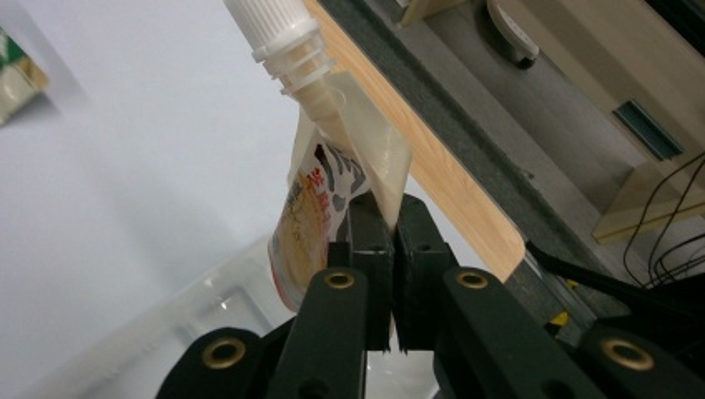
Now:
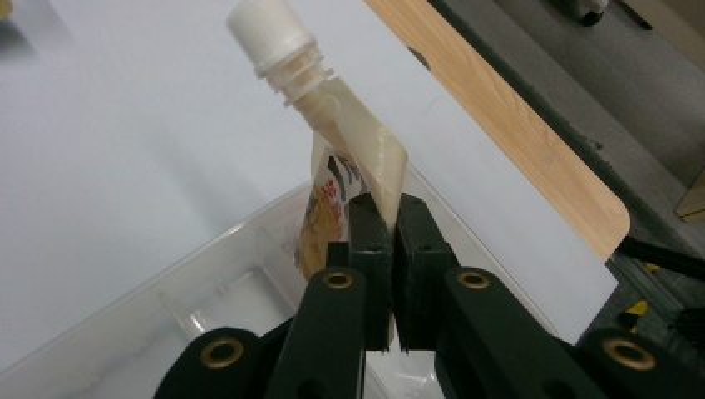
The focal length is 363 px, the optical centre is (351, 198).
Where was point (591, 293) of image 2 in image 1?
hidden
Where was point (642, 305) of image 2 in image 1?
[563, 316]
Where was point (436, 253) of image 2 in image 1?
on the gripper
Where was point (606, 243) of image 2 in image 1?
[506, 268]
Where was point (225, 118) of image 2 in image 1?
[214, 169]
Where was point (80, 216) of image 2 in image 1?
[100, 248]
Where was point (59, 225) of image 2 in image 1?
[84, 255]
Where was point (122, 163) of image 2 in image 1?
[132, 205]
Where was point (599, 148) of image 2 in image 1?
[531, 178]
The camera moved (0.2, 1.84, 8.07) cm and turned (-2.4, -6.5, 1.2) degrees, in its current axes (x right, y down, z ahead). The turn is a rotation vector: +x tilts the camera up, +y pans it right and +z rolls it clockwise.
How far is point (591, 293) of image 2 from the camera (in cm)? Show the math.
In image 1: hidden, so can't triangulate
Depth ≈ 27.0 cm
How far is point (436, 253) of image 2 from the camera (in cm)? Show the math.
In image 1: it moves with the camera, so can't triangulate
Depth ≈ 7.6 cm
